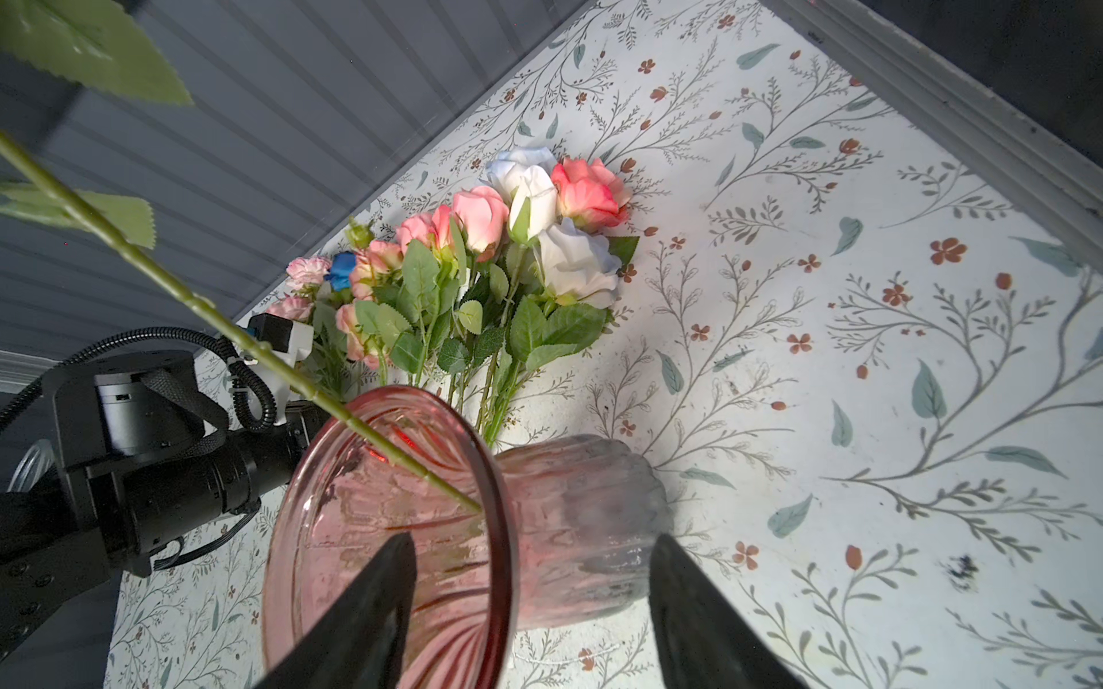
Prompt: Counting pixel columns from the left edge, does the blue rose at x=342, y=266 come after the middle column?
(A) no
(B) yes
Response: (A) no

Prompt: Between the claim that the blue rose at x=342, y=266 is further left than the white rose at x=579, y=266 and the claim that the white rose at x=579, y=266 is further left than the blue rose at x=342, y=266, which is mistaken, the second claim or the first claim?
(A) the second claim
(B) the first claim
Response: (A) the second claim

